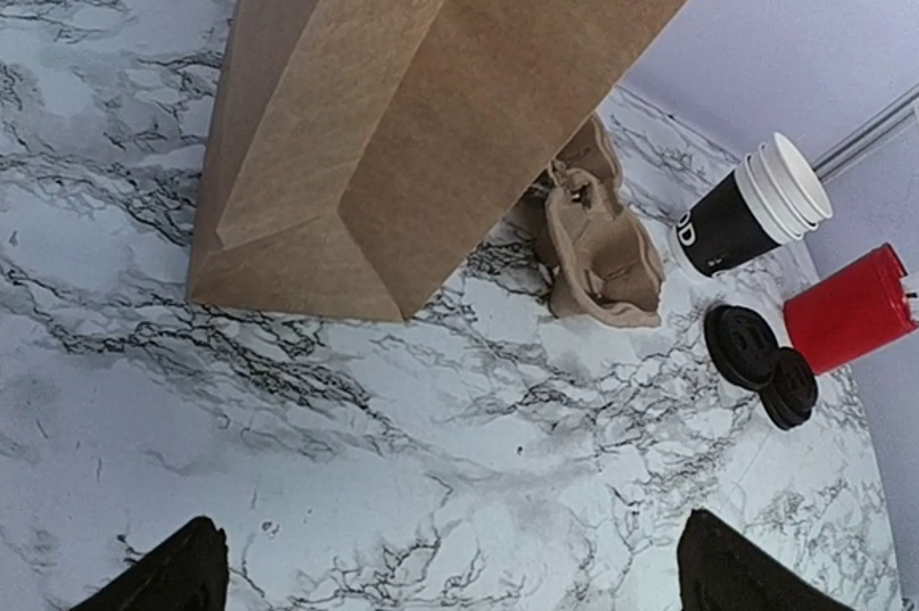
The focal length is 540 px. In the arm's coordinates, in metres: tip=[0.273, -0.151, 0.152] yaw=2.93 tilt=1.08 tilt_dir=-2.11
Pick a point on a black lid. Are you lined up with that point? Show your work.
Black lid: at (743, 347)
Where the gripper would land if lowered vertically: (278, 554)
Offset right in the picture ≈ 0.374 m
Offset up in the picture ≈ 0.163 m
Picture right, in the arm's axes = (cos(yaw), sin(yaw)) = (cos(2.93), sin(2.93)) = (-0.978, 0.210)
Picture up, in the arm's axes = (-sin(yaw), cos(yaw)) = (-0.210, -0.978)
Move = offset right × picture right + offset up × picture up = 0.374 × (-0.978, 0.210) + 0.163 × (-0.210, -0.978) = (-0.400, -0.081) m
New position = tip + move = (0.273, -0.151) + (-0.400, -0.081) = (-0.127, -0.232) m
Length of the move = √((-0.400)² + (-0.081)²) = 0.408 m
Lined up (within 0.02 m)? 0.408 ≥ 0.02, so no
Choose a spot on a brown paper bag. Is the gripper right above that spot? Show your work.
Brown paper bag: at (434, 29)
Where the gripper would land if lowered vertically: (278, 554)
Offset right in the picture ≈ -0.008 m, after correcting for the viewing angle (in raw pixels, the point is right of the landing spot)
Offset up in the picture ≈ 0.152 m
Picture right, in the arm's axes = (cos(yaw), sin(yaw)) = (cos(2.93), sin(2.93)) = (-0.978, 0.210)
Picture up, in the arm's axes = (-sin(yaw), cos(yaw)) = (-0.210, -0.978)
Move = offset right × picture right + offset up × picture up = -0.008 × (-0.978, 0.210) + 0.152 × (-0.210, -0.978) = (-0.024, -0.150) m
New position = tip + move = (0.273, -0.151) + (-0.024, -0.150) = (0.249, -0.301) m
Length of the move = √((-0.024)² + (-0.150)²) = 0.152 m
Lined up (within 0.02 m)? 0.152 ≥ 0.02, so no
